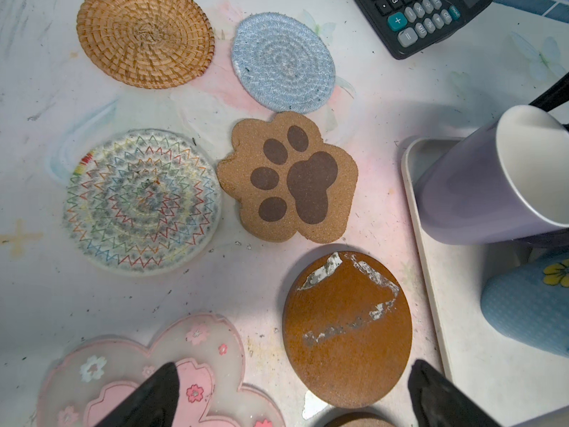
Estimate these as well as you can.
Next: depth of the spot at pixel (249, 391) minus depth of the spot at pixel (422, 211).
-6.7 centimetres.
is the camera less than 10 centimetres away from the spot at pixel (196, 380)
Nope.
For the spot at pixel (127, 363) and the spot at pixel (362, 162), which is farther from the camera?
The spot at pixel (362, 162).
